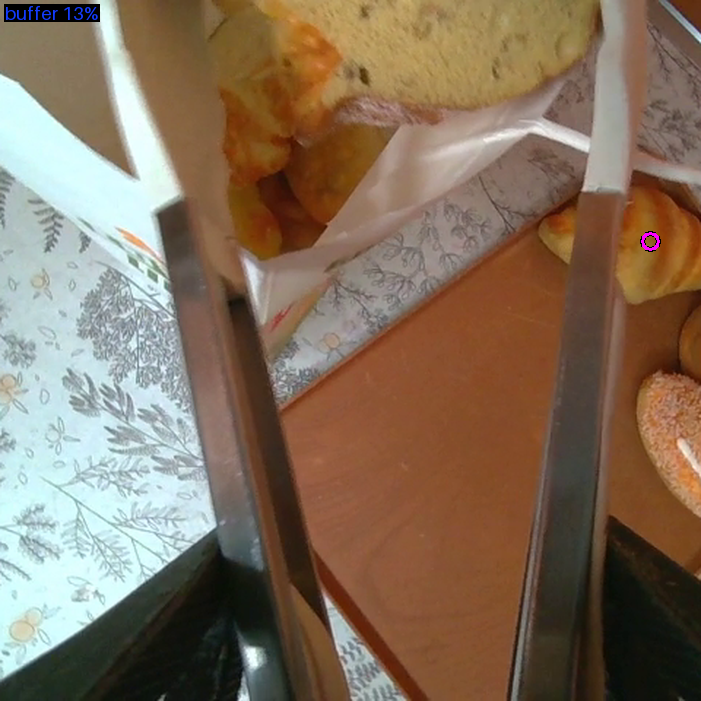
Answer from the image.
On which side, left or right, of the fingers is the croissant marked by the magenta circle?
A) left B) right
B) right
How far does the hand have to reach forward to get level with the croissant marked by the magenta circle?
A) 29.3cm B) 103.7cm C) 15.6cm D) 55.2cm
A) 29.3cm
